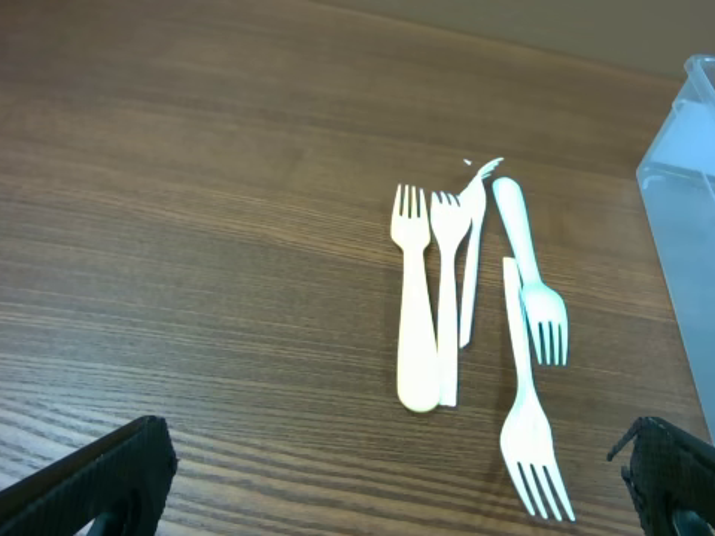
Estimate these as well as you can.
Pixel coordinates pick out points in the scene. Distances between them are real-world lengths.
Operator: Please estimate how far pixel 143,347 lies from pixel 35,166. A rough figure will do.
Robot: 6 inches
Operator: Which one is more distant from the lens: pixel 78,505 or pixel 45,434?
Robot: pixel 45,434
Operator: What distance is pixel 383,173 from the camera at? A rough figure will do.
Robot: 14 inches
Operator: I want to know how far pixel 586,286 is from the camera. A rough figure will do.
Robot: 12 inches
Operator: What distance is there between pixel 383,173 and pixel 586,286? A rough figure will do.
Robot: 6 inches
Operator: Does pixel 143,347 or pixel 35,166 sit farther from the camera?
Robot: pixel 35,166
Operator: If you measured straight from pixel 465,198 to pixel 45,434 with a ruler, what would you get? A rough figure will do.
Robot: 11 inches
